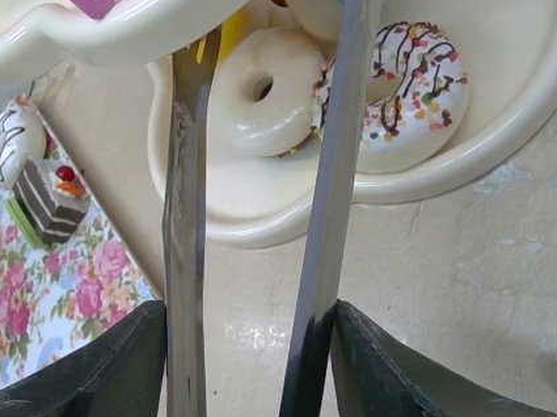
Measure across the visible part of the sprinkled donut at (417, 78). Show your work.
Physical size ≈ 6.3 cm
Opposite edges: (407, 168), (429, 23)
Size in the image = sqrt((429 - 407)^2 + (168 - 23)^2) = 147 px
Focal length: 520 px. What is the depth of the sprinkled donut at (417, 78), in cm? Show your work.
Distance = focal length * physical size / size in the image = 520 * 6.3 / 147 = 22.3 cm
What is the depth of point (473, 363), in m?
0.21
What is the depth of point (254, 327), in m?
0.28
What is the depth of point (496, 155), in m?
0.22
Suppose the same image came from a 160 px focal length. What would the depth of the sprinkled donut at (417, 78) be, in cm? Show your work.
Distance = focal length * physical size / size in the image = 160 * 6.3 / 147 = 6.9 cm
